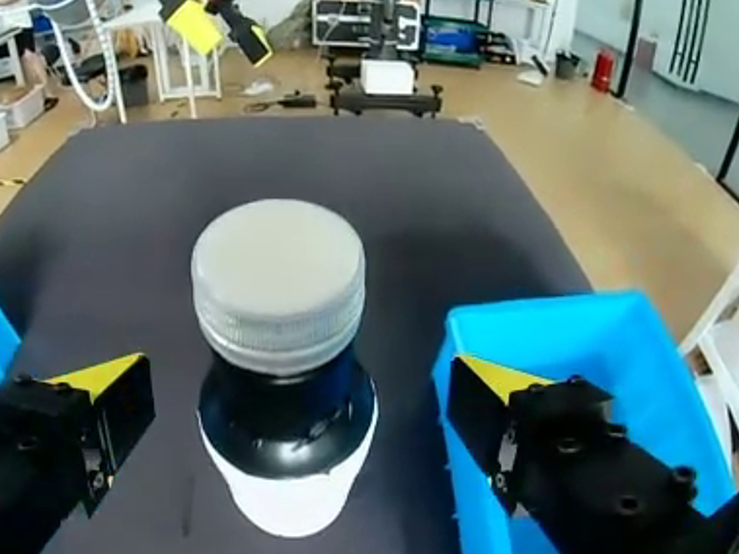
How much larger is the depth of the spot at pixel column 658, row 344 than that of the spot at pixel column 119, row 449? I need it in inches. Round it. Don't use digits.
seven inches

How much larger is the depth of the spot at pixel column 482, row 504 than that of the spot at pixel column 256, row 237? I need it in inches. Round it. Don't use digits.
four inches

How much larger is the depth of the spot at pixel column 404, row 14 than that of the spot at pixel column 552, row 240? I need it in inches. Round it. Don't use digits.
ninety-nine inches

